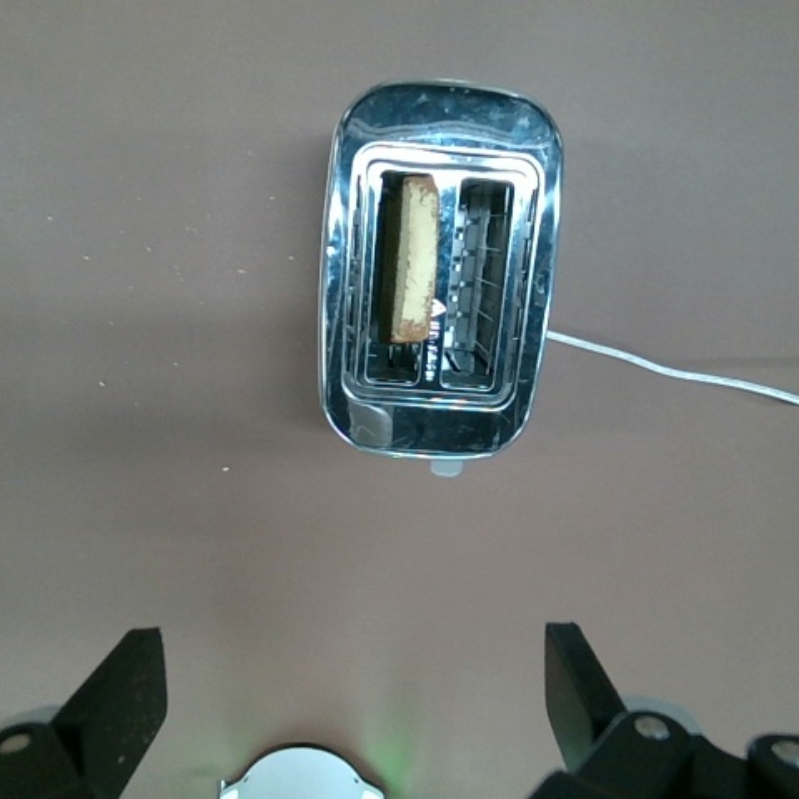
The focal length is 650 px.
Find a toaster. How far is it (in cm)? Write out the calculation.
Position in the image: (440, 267)
Edge pixels: (423, 456), (452, 84)
Size in pixels = sqrt((452 - 423)^2 + (456 - 84)^2) = 373 px
True size ≈ 24.3 cm
Distance = focal length * true size / size in pixels = 650 * 24.3 / 373 = 42.3 cm
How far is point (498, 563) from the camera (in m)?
0.68
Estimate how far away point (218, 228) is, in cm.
58.3
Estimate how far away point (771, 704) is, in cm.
73.3
